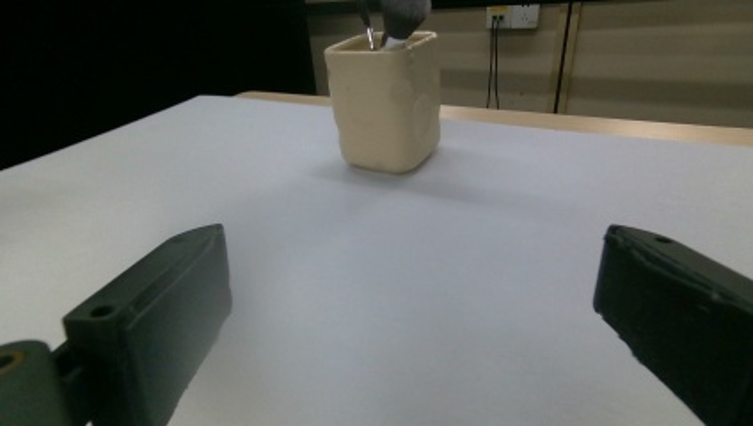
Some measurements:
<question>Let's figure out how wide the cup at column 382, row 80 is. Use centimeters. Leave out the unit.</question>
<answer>9.8</answer>
